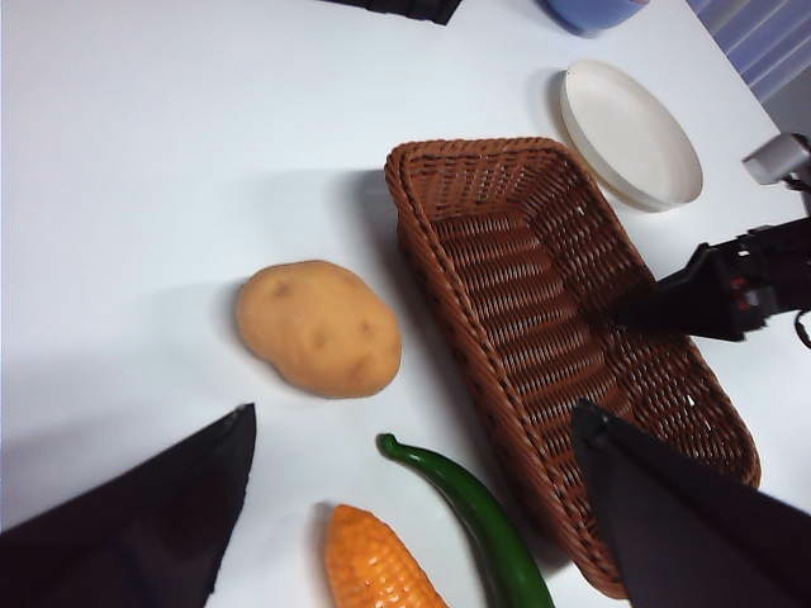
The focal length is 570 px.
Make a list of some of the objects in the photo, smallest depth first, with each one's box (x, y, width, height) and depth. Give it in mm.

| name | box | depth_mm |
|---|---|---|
| orange corn cob | [326, 505, 121, 103] | 263 |
| brown potato | [236, 261, 166, 137] | 292 |
| green chili pepper | [378, 434, 176, 174] | 305 |
| black plastic object | [616, 218, 195, 123] | 367 |
| brown wicker basket | [385, 138, 375, 460] | 449 |
| white oval dish | [561, 60, 142, 152] | 665 |

